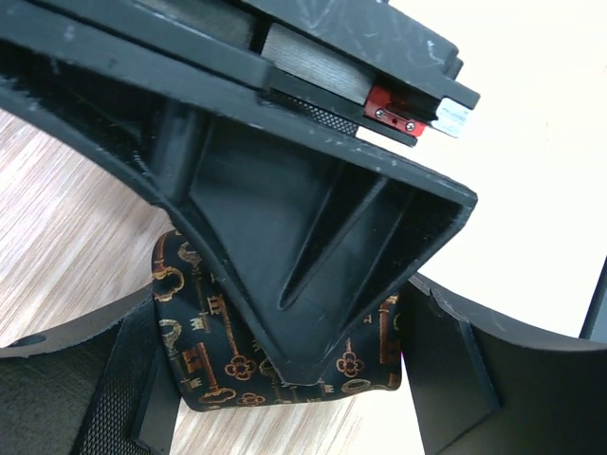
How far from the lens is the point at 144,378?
94mm

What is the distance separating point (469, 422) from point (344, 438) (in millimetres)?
99

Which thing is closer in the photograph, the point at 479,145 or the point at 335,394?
the point at 335,394

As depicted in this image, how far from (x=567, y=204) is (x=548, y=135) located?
0.042 m

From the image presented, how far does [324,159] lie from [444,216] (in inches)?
1.18

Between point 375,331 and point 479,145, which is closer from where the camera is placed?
point 375,331

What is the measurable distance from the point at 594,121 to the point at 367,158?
23.6 centimetres

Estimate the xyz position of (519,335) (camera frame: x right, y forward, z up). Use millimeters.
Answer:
(46, 78, -22)

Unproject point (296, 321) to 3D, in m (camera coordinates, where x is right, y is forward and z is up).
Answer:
(-0.002, 0.102, -0.025)

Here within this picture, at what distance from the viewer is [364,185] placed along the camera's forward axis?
0.078 m

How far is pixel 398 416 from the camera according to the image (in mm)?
171

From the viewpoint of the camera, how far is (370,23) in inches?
2.48

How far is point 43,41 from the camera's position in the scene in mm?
48

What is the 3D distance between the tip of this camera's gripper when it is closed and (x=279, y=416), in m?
0.064

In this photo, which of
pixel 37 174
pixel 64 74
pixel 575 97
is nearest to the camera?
pixel 64 74

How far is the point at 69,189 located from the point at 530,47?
0.268 m

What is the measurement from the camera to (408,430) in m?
0.171

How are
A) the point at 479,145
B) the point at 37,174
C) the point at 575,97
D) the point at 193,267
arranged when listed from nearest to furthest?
the point at 193,267
the point at 37,174
the point at 479,145
the point at 575,97

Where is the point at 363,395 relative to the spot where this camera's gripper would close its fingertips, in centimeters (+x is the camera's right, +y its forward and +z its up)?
(3.0, 2.0, -5.8)

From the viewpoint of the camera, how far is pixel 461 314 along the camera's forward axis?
93 mm

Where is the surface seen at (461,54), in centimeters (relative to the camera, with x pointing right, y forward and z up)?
(9.1, 21.5, 10.2)

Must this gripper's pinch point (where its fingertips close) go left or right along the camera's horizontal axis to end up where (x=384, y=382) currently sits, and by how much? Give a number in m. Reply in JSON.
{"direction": "right", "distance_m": 0.029}

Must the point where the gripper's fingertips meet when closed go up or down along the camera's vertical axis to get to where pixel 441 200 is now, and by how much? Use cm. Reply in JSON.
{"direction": "up", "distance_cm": 2.5}

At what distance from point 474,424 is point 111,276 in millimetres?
143

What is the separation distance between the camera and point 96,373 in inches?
2.83

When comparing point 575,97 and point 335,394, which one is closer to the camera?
point 335,394

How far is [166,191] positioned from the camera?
67 mm
